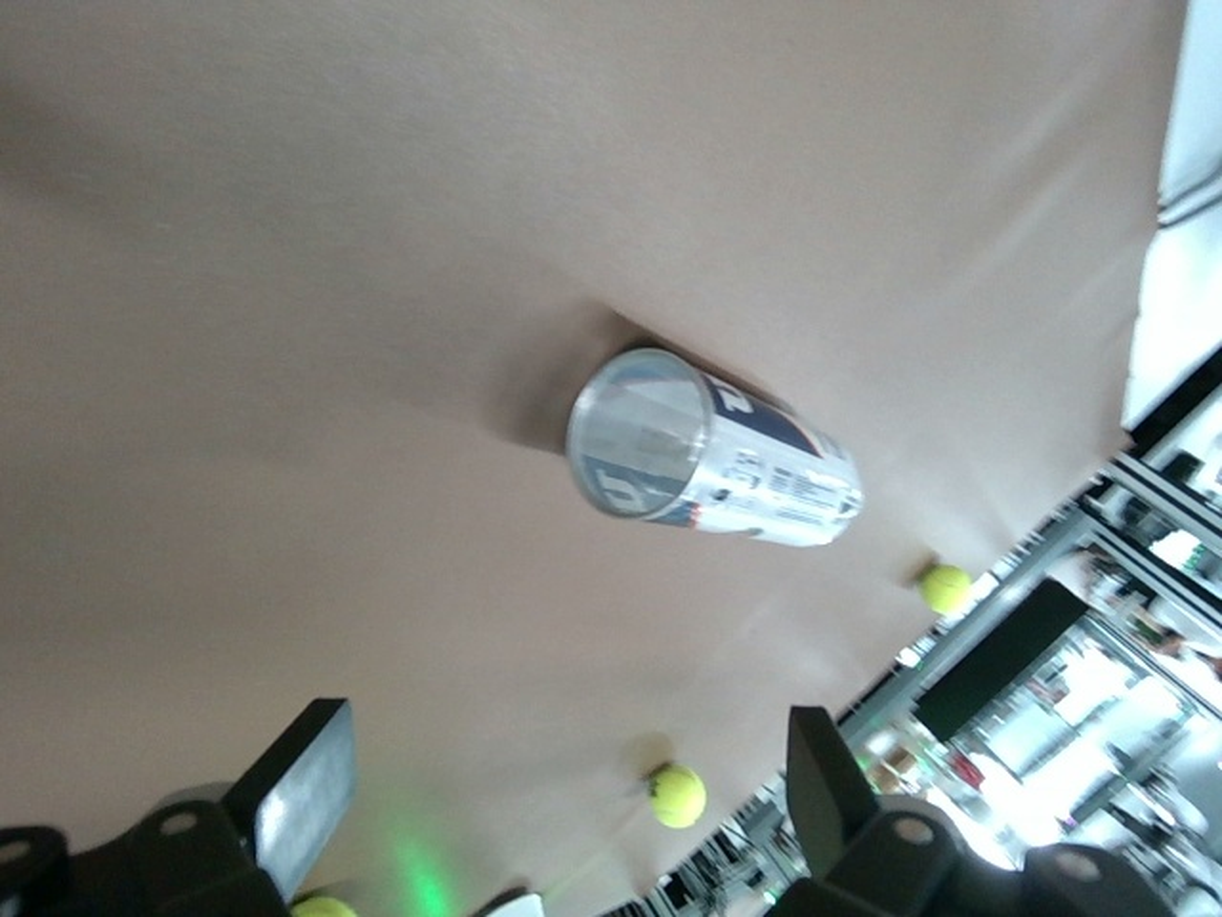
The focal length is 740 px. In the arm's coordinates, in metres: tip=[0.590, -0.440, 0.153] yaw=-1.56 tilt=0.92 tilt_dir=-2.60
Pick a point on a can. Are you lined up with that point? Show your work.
Can: pixel (711, 465)
Where the gripper would land if it went straight down: (317, 356)
Offset right in the image: about 0.123 m
Offset up in the image: about -0.071 m
Image right, in the arm's axes = (cos(yaw), sin(yaw)) = (cos(-1.56), sin(-1.56)) = (0.011, -1.000)
Image up, in the arm's axes = (-sin(yaw), cos(yaw)) = (1.000, 0.011)
Move = offset right * image right + offset up * image up = 0.123 * (0.011, -1.000) + (-0.071) * (1.000, 0.011) = (-0.070, -0.124) m
Target = tip + move = (0.590, -0.440) + (-0.070, -0.124) = (0.520, -0.564) m
Length of the move = sqrt((-0.070)^2 + (-0.124)^2) = 0.142 m
Lined up (within 0.02 m)? 0.142 >= 0.02, so no
